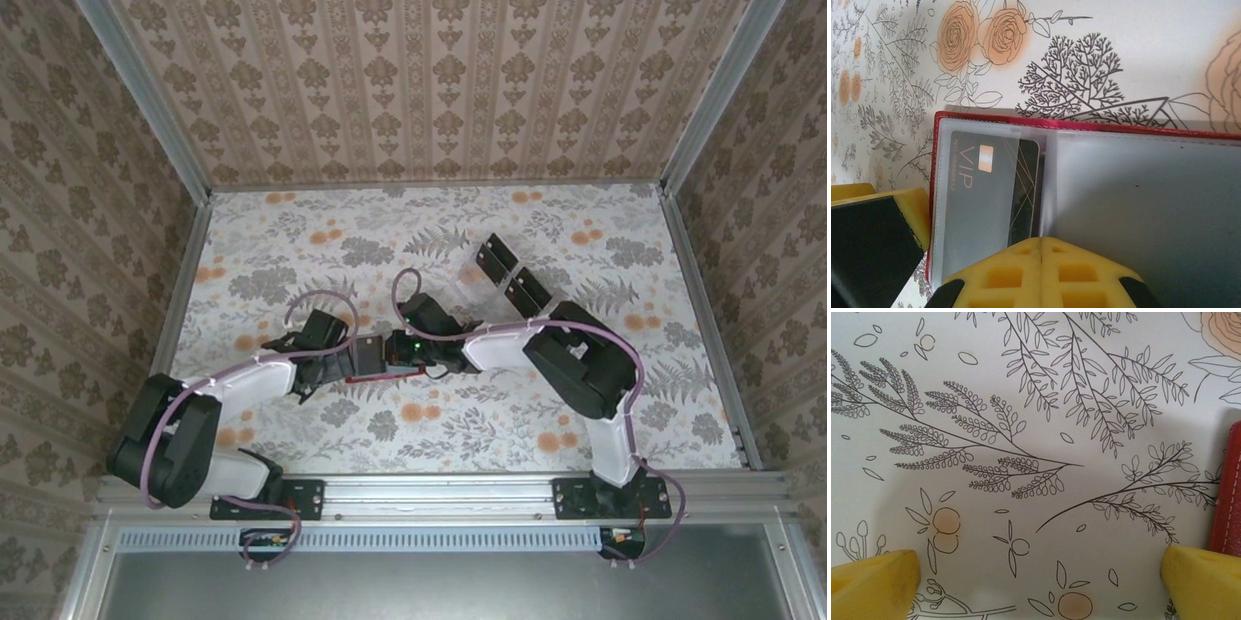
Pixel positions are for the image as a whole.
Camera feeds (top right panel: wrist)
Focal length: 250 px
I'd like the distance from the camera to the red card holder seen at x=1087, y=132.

3.4 inches.

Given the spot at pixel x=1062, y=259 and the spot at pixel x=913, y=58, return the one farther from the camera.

The spot at pixel x=913, y=58.

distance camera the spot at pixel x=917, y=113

6.7 inches.

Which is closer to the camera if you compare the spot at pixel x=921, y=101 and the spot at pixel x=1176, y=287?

The spot at pixel x=1176, y=287.

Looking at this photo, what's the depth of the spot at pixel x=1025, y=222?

4.1 inches.

